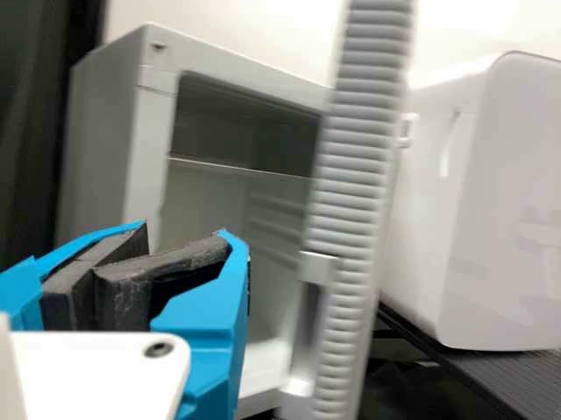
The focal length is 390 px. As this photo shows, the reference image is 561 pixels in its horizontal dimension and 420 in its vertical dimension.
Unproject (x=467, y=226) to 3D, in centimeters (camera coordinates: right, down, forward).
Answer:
(21.2, 2.1, 44.4)

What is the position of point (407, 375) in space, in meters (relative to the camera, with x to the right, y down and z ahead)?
(0.217, 0.283, 0.666)

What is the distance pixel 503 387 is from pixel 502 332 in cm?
7.2

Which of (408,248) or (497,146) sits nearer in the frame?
(497,146)

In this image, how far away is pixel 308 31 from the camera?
62.4 centimetres

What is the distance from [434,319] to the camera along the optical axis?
0.47 m

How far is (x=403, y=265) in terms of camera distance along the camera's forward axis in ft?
1.79

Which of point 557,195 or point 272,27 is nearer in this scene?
point 557,195

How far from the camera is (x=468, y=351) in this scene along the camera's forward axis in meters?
0.49

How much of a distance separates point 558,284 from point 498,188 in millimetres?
156

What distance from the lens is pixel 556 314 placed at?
1.626 ft

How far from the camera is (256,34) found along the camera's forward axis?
1.987 ft

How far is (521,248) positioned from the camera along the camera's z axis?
18.10 inches

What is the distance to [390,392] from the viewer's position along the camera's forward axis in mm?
608

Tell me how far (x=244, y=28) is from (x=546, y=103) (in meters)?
0.41

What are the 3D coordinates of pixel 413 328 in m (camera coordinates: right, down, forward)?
(0.184, 0.165, 0.539)

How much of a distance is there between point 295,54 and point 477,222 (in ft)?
1.22

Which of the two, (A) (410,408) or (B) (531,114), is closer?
(B) (531,114)

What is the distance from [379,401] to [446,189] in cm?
33.2

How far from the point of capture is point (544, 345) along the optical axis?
0.49m

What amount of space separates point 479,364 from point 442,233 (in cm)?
15.7
